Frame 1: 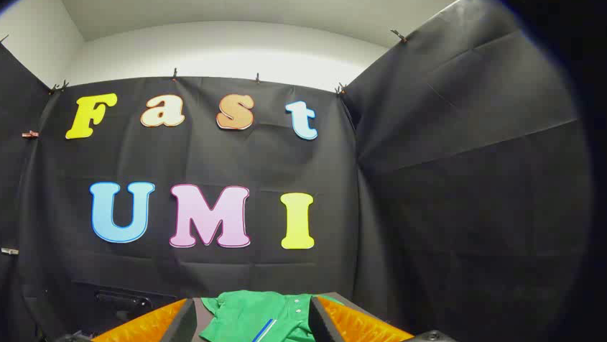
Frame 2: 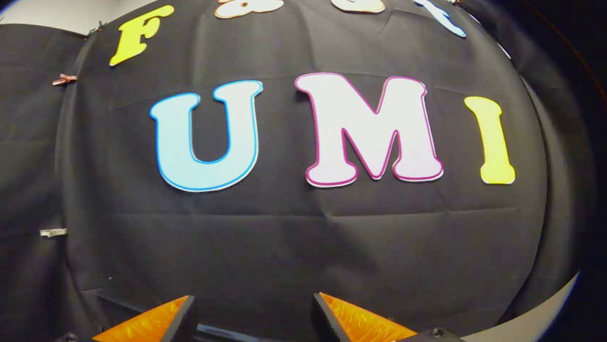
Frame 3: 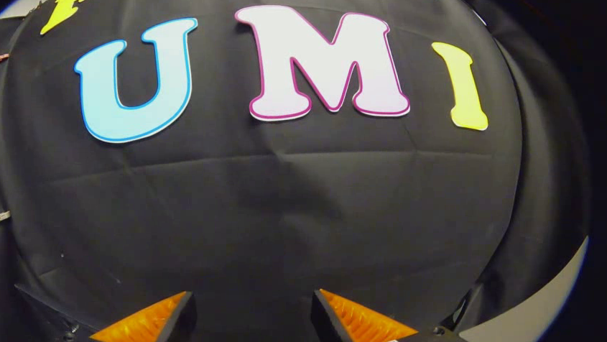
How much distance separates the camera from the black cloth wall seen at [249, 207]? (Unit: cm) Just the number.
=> 45.1
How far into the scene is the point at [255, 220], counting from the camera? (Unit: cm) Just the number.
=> 45.7
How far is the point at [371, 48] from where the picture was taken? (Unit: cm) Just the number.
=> 44.6
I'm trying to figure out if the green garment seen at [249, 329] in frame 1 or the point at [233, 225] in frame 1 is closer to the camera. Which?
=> green garment seen at [249, 329] in frame 1
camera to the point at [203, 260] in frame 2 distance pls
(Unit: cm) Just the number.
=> 51.0
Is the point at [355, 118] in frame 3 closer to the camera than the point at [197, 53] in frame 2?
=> yes
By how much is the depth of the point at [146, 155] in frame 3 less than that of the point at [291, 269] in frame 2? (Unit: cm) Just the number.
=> 10.5
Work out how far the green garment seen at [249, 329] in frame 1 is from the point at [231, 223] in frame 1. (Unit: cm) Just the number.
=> 69.7
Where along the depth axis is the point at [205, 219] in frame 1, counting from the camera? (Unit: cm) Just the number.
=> 91.8
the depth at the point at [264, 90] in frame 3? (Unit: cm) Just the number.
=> 42.1
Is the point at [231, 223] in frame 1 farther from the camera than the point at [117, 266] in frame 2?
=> yes
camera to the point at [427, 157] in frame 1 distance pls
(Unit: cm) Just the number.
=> 89.5
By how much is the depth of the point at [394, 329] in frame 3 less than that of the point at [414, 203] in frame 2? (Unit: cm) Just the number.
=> 43.1
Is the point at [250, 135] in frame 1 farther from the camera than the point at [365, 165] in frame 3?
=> yes
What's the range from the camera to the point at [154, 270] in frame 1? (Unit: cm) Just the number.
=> 73.1
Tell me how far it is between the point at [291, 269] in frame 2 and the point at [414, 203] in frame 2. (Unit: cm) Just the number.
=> 34.3
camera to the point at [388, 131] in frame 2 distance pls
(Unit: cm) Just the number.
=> 54.1
